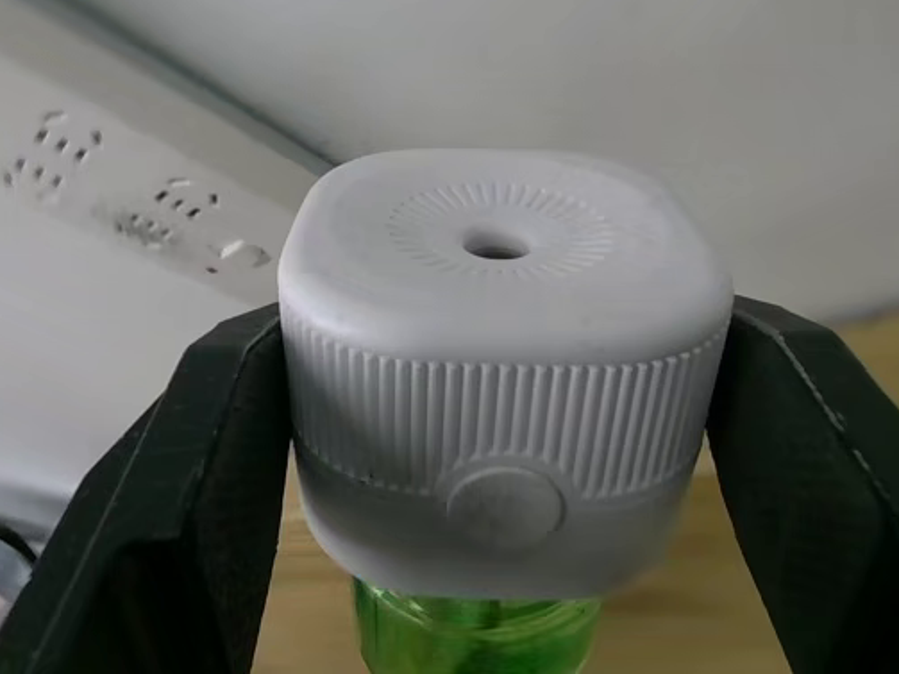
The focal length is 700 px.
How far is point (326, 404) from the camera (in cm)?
7.9
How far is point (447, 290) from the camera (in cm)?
7.8
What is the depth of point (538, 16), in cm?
19.2
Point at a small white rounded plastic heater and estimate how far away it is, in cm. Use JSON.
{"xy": [504, 354], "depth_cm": 7.1}
